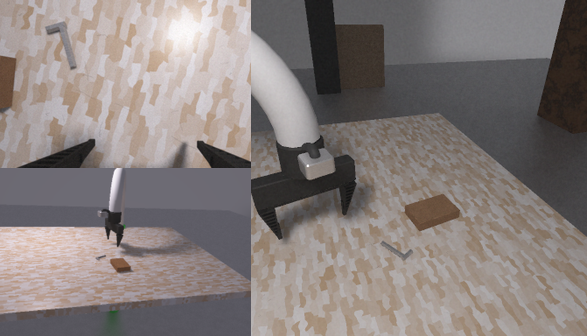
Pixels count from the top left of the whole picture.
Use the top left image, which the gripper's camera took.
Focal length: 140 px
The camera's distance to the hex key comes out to 165 millimeters.
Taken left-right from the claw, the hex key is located 97 millimeters left.
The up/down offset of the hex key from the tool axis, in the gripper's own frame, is 115 millimeters up.
